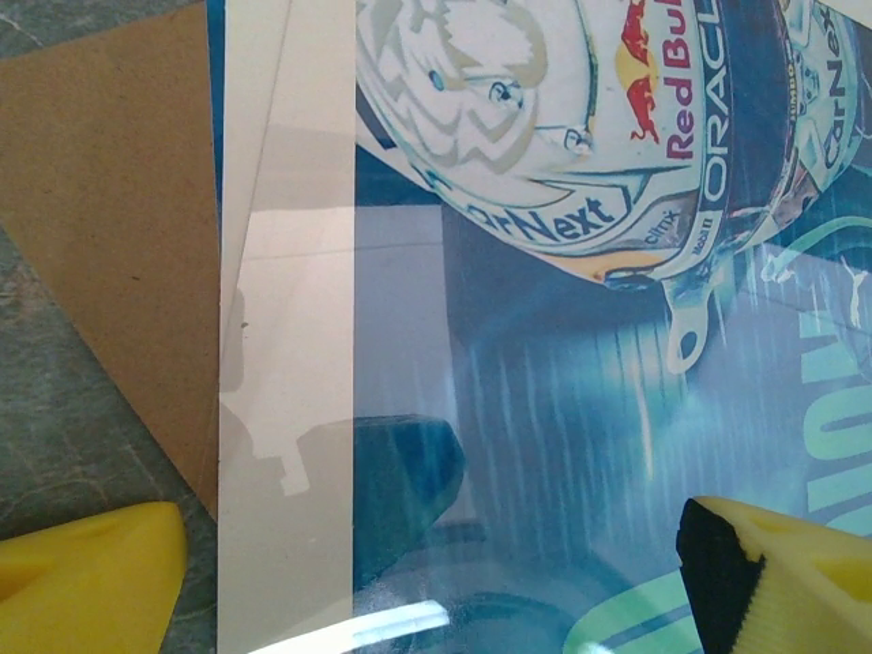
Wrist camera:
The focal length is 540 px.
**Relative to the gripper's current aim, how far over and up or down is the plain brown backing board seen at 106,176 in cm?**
Slide 5.6 cm left and 5.6 cm up.

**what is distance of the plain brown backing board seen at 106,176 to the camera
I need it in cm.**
It's about 8.9 cm away.

